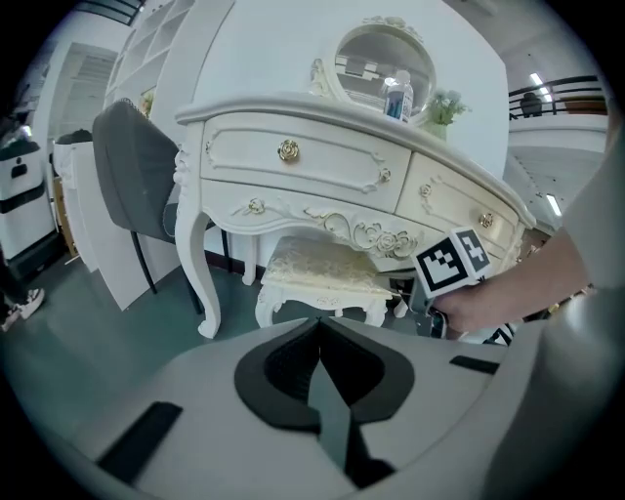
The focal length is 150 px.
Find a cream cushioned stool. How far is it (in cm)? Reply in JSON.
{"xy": [330, 276], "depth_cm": 36.5}
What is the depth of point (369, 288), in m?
0.371
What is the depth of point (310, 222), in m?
0.265
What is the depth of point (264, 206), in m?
0.249
